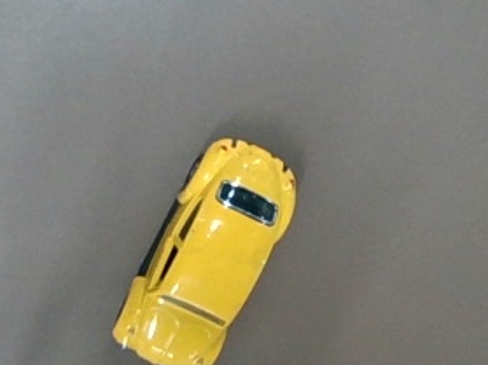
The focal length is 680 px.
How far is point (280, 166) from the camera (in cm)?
30.2
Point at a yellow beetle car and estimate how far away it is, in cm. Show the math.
Pixel: (231, 213)
Endpoints: (154, 362), (263, 151)
Apparent size = √((263 − 154)² + (362 − 151)²) = 237 px
Physical size ≈ 10.5 cm
Distance = focal length × physical size / apparent size = 680 × 10.5 / 237 = 30.1 cm
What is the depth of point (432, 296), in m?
0.326
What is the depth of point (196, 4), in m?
0.292
